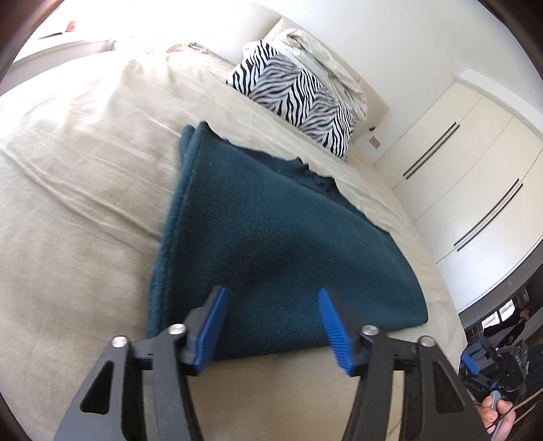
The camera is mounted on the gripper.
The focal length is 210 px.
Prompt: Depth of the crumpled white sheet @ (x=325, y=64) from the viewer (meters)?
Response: 0.722 m

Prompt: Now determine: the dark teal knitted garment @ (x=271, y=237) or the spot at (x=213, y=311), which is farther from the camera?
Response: the dark teal knitted garment @ (x=271, y=237)

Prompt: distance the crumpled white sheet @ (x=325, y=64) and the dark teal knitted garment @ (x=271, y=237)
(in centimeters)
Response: 100.2 cm

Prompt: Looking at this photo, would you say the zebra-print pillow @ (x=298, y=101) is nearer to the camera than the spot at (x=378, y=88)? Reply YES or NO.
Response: YES

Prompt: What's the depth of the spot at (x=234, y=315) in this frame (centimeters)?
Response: 13.2 cm

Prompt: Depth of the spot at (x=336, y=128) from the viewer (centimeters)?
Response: 78.0 cm

